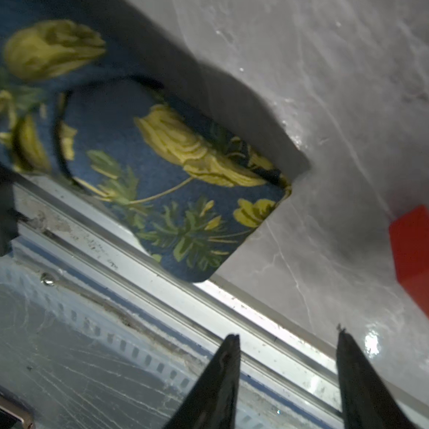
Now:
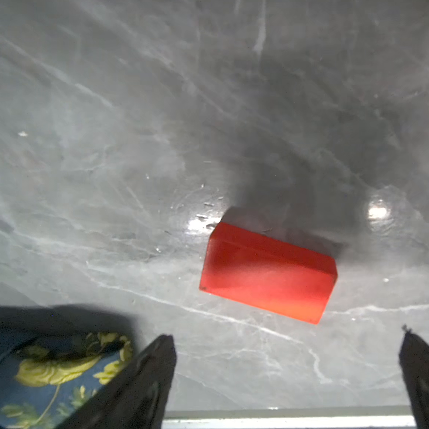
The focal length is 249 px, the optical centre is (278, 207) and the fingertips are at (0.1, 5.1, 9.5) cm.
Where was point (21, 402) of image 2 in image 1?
[126, 163]
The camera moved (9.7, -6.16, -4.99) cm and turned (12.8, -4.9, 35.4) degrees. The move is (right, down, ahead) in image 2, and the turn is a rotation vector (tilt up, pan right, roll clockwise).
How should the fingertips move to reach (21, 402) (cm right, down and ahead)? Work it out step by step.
In image 1: (126, 163)
Lens distortion: small
With the camera's turn undone = (126, 163) rotated by (-12.8, 4.9, -35.4) degrees = (168, 304)
Disparity in x = 168 - 21 = 147 px
Pixels from centre = 168 - 278 = -110 px
Depth = (focal length · move right - pixels from centre · move ahead) / disparity = (249 · 9.7 - (-110) · (-4.99)) / 147 = (2415.3 - 548.9) / 147 = 1866.4 / 147 = 12.7 cm
Right of the camera ≈ -13.1 cm
Down from the camera ≈ 9.3 cm
Offset = (right, down, depth) - fingertips = (-13.1, 9.3, 12.7) - (0.1, 5.1, 9.5) = (-13.2, 4.2, 3.2) cm
Between the fingers? no
